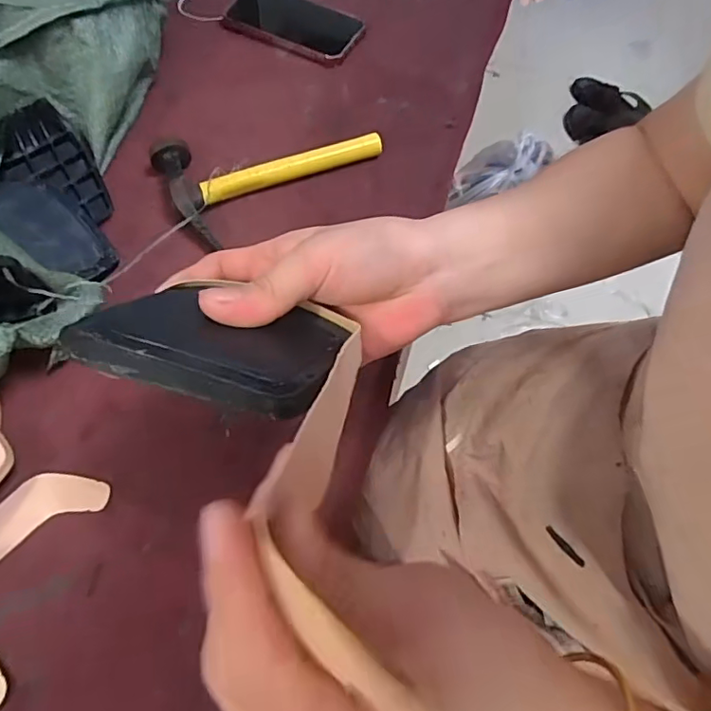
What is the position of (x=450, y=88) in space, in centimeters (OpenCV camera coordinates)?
(9.5, -27.4, 53.8)

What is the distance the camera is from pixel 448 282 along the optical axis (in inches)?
10.46

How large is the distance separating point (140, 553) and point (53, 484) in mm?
78

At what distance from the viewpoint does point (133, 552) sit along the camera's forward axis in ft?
1.214

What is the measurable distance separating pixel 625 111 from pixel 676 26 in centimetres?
58.8

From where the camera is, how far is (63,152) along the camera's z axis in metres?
0.472

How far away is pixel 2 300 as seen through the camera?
36.7 cm

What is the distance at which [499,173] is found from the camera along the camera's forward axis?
119.9 centimetres

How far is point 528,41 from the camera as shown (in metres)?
1.560

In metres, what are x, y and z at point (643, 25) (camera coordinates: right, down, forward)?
(0.868, -1.012, 1.614)

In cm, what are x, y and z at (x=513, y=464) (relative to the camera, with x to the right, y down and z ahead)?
(11.4, 7.6, 42.3)

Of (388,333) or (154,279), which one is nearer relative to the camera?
(388,333)

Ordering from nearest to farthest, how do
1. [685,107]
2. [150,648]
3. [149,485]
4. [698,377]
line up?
1. [698,377]
2. [685,107]
3. [150,648]
4. [149,485]

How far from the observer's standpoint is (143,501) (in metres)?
0.381

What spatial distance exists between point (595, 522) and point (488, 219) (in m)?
0.202

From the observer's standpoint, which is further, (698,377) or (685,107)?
(685,107)

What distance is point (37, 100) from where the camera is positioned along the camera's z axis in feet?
1.480

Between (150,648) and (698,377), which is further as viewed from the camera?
(150,648)

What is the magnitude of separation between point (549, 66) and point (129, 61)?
148.2 centimetres

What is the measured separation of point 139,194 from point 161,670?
1.211 ft

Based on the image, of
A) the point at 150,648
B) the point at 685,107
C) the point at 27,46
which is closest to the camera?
the point at 685,107

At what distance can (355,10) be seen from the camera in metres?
0.577

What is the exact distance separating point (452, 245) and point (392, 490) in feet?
0.898
